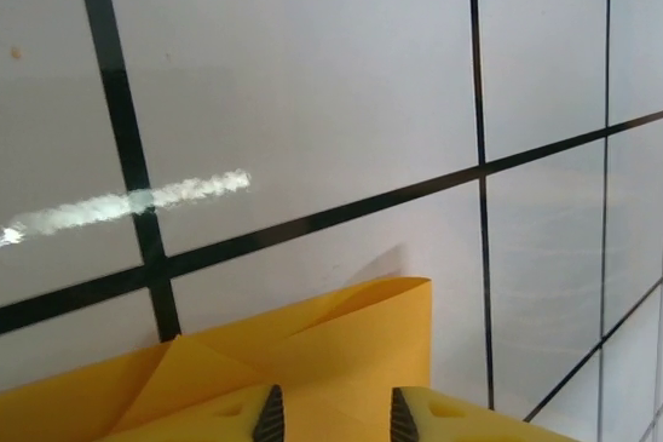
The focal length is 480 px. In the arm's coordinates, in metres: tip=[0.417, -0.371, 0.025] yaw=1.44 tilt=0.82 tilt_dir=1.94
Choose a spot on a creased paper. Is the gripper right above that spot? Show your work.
Creased paper: at (345, 340)
Spot straight below the gripper: (301, 391)
Error right in the picture ≈ 0.012 m
Error up in the picture ≈ 0.009 m
Picture right, in the arm's axes = (cos(yaw), sin(yaw)) = (cos(1.44), sin(1.44)) = (0.130, 0.991)
Picture up, in the arm's axes = (-sin(yaw), cos(yaw)) = (-0.991, 0.130)
Move = error right × picture right + error up × picture up = 0.012 × (0.130, 0.991) + 0.009 × (-0.991, 0.130) = (-0.007, 0.013) m
Target = tip + move = (0.417, -0.371) + (-0.007, 0.013) = (0.410, -0.358) m
Length of the move = √((-0.007)² + 0.013²) = 0.015 m
Lined up (within 0.02 m)? 0.015 < 0.02, so yes
